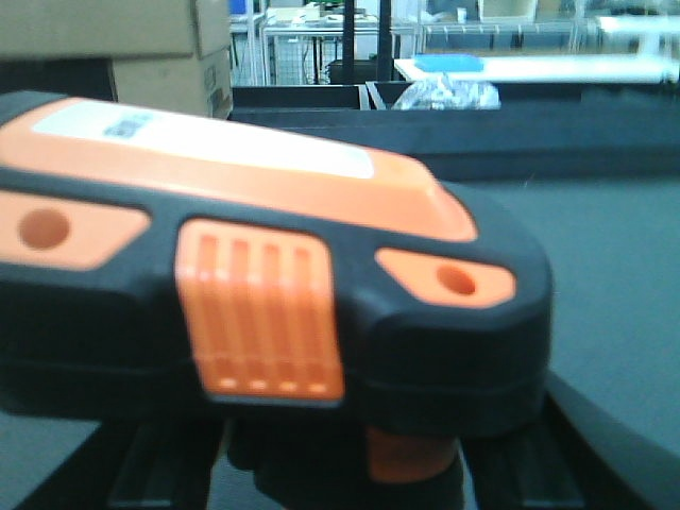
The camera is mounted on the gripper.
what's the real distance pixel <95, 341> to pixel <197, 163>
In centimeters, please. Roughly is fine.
3 cm.
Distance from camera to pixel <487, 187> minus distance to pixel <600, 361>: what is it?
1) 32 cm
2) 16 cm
1
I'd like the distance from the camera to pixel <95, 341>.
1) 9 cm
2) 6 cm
2
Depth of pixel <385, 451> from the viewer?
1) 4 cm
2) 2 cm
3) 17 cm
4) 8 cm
4
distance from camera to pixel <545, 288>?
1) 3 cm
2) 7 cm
2
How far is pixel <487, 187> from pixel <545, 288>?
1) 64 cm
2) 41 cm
1
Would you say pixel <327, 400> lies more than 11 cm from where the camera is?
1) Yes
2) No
2
